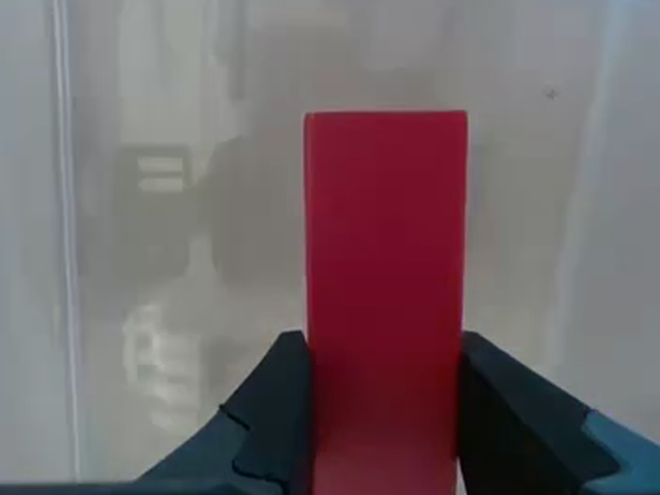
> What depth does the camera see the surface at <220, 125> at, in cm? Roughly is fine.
14 cm
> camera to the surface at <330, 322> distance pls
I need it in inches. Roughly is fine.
4 in
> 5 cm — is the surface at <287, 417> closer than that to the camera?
No
